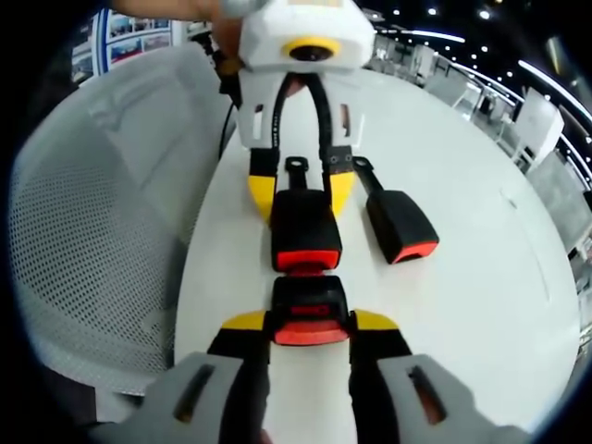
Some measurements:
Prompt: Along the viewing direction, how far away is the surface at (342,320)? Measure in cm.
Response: 10.7 cm

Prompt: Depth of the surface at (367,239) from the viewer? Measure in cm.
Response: 17.6 cm

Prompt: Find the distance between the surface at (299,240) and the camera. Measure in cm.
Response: 13.4 cm

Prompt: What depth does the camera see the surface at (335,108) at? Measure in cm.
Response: 12.7 cm

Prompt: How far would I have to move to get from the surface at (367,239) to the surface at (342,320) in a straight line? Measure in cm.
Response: 9.0 cm

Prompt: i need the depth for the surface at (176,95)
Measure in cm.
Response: 17.2 cm

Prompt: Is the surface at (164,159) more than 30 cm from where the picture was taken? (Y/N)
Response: N

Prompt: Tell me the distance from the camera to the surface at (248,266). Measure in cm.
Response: 15.2 cm

